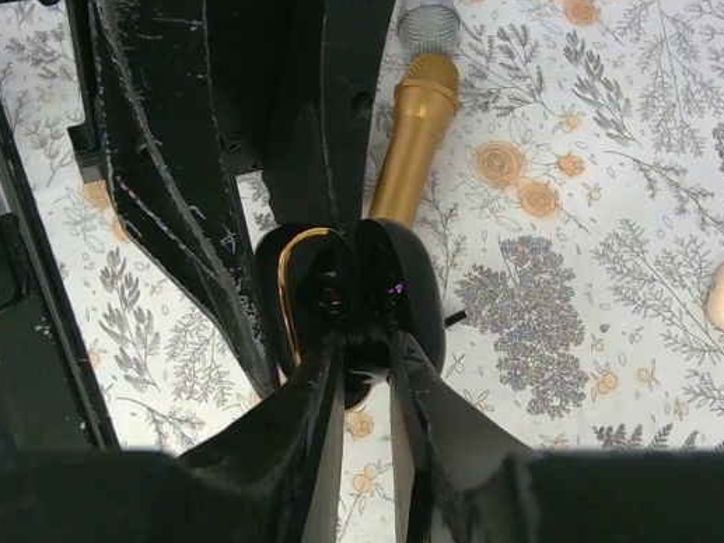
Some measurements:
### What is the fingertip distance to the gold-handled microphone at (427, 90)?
32.8 centimetres

